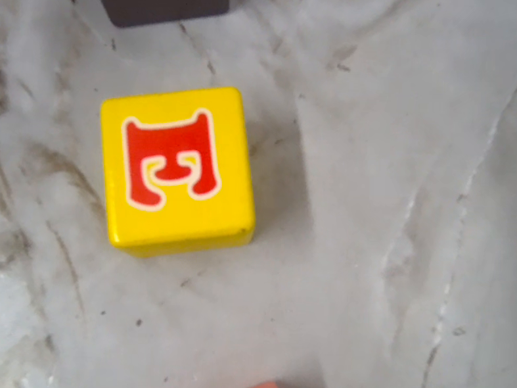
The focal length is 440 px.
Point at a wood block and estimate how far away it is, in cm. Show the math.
Position in the image: (174, 137)
Edge pixels: (105, 180), (249, 164)
Apparent span = √((249 − 105)² + (180 − 164)²) = 145 px
Actual span ≈ 2.8 cm
Distance = focal length × actual span ÷ apparent span = 440 × 2.8 ÷ 145 = 8.5 cm
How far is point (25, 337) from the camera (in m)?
0.102
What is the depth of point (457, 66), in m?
0.112
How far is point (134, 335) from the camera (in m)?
0.102
